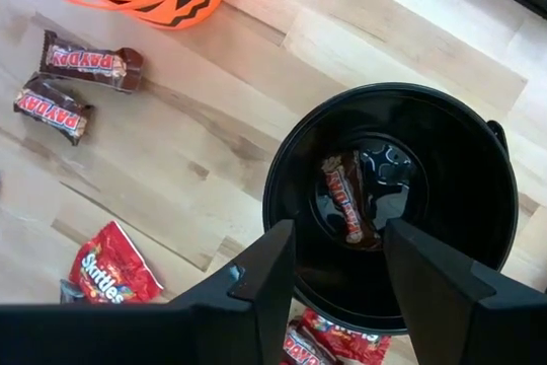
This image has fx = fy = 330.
### How far should you strafe to line up with the red candy packet at (110, 273)?
1: right 20.6 cm
2: left 20.6 cm
2

### Is the fingertip distance to the reddish-brown candy bar at (340, 166) shorter than 10 cm?
1: No
2: Yes
1

### how much further forward from the jaw tips to the brown candy bar at (106, 67)
1: 13.6 cm
2: 20.8 cm
2

### Forward gap along the gripper's pointing direction between gripper tips and the red candy packet at (110, 273)?
1: 28.3 cm
2: 49.5 cm
3: 16.2 cm
4: 86.6 cm
3

### In end-effector terms, how much left/right and up/down until the tool tip points at the brown candy bar at (106, 67)?
1: left 19.7 cm, down 4.9 cm
2: left 19.7 cm, up 4.9 cm
3: right 19.7 cm, down 4.9 cm
4: right 19.7 cm, up 4.9 cm
2

### In the picture from the camera on the wrist, what's the up/down difference between the red candy packet at (110, 273) and the gripper's direction line?
1: up 13.3 cm
2: down 13.3 cm
2

